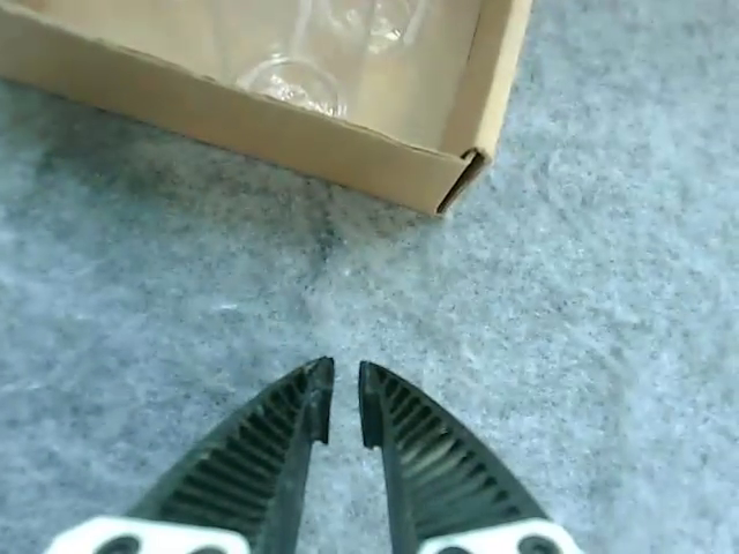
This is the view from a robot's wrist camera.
From the camera's point of view, is pixel (439, 112) more than 0.09 m away?

yes

is pixel (382, 61) nearer to camera compared to pixel (215, 129)

no

distance camera pixel (536, 106)
Measure in metres. Roughly is fine.

0.19 m

